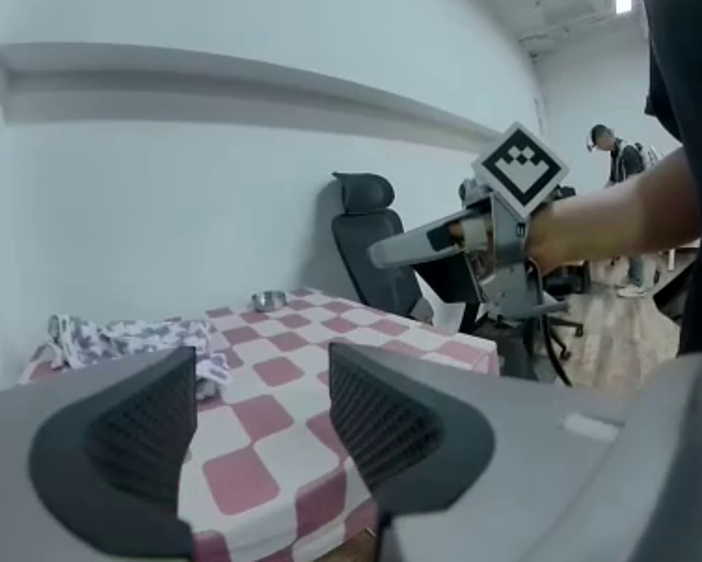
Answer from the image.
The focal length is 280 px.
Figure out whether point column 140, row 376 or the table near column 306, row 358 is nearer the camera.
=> Point column 140, row 376
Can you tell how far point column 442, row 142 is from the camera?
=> 161.4 cm
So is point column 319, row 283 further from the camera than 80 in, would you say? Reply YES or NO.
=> NO
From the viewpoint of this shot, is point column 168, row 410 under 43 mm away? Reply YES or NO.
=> NO
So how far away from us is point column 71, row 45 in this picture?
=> 26.7 cm
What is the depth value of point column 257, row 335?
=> 61.6 cm
